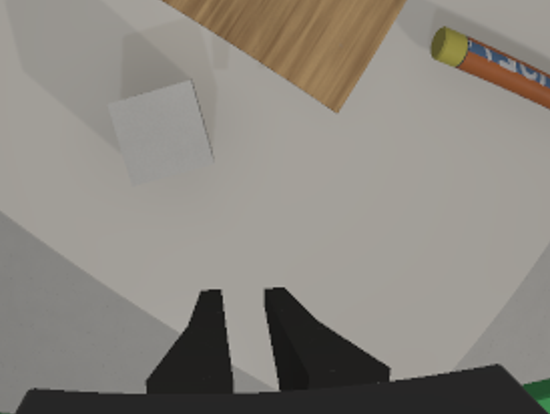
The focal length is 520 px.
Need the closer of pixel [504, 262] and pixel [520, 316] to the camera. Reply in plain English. For pixel [504, 262] versus pixel [520, 316], closer to the camera is pixel [504, 262].
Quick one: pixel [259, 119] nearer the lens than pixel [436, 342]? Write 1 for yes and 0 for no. 1
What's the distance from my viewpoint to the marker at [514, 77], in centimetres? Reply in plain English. The photo places the marker at [514, 77] at a depth of 21.7 cm.
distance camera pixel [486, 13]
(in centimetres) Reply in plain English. Looking through the camera, pixel [486, 13] is about 22.4 cm away.
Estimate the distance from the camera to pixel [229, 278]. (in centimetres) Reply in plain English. The range from the camera to pixel [229, 278] is 23.7 cm.
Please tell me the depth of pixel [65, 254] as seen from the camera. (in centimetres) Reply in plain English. Seen from the camera, pixel [65, 254] lies at a depth of 22.3 cm.
